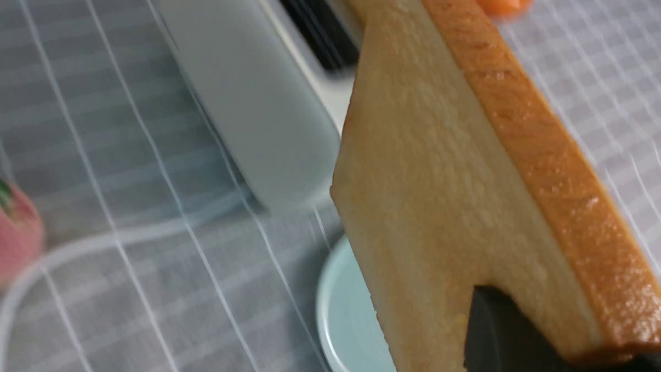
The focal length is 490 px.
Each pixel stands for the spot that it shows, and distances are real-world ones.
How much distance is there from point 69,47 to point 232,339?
0.854 feet

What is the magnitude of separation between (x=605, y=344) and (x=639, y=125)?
65.9 centimetres

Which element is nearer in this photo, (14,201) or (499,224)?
(499,224)

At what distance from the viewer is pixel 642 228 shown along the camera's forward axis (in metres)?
0.577

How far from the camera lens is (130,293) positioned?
0.351 metres

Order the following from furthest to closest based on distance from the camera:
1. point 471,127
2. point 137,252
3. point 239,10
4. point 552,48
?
point 552,48, point 137,252, point 239,10, point 471,127

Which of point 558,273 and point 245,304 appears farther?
point 245,304

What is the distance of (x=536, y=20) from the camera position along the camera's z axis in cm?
62.7

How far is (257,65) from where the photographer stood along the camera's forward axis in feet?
0.969

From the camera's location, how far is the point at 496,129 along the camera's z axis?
0.112 meters

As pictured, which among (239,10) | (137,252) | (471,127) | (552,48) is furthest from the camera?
(552,48)

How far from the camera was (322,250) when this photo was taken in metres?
0.418

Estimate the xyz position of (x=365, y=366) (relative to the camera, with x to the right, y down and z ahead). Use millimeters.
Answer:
(29, 151, 411)

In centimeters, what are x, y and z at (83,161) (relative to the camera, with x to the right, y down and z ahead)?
(-18.1, -1.8, 36.4)

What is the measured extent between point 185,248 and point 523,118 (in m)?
0.313

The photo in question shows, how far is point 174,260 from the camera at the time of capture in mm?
372

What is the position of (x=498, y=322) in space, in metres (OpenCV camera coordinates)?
(0.033, 0.027, 0.097)

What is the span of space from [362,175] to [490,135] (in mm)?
80

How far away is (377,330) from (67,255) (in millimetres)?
250

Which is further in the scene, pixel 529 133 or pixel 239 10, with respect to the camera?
pixel 239 10

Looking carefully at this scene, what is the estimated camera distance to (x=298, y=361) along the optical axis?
382mm

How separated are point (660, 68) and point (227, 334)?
689 millimetres

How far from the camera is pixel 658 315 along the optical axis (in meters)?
0.088
